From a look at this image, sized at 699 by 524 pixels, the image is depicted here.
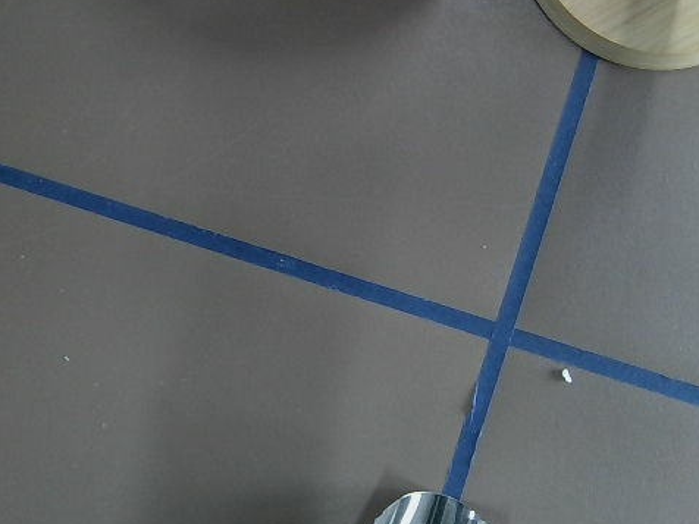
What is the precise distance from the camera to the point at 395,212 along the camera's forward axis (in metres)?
0.36

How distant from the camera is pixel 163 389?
1.193ft

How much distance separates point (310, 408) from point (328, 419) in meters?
0.01

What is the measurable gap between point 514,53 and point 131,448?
0.961 ft

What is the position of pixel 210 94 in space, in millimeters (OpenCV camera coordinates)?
(-75, -90, 368)

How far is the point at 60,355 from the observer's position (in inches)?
14.43

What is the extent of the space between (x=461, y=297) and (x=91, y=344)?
0.20 m

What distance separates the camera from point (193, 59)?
0.37 meters

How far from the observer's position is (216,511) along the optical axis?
360 millimetres

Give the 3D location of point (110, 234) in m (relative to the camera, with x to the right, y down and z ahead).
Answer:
(-0.127, -0.015, 0.367)

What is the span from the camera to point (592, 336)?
0.35 m

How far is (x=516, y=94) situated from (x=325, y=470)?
22.4 centimetres

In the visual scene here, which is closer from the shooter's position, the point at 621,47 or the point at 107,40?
the point at 621,47

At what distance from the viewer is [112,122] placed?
0.37m

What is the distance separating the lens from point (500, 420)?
35.5 centimetres

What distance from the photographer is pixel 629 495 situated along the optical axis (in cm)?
35.1

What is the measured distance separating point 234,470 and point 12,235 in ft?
0.56

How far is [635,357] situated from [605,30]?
0.17m

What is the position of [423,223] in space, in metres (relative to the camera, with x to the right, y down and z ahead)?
(0.040, -0.020, 0.360)
